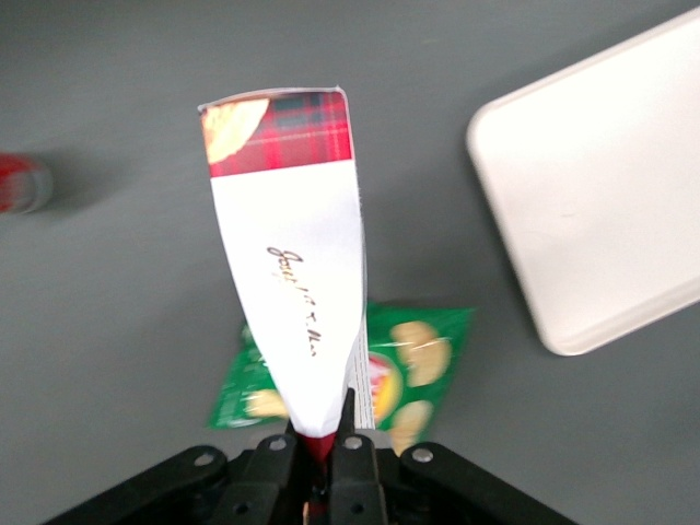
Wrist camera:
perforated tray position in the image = Perforated tray not visible
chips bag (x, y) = (x=421, y=362)
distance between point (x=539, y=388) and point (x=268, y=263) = 40.4 cm
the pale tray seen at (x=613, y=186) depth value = 41.2 cm
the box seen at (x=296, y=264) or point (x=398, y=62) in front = The box seen at (x=296, y=264)
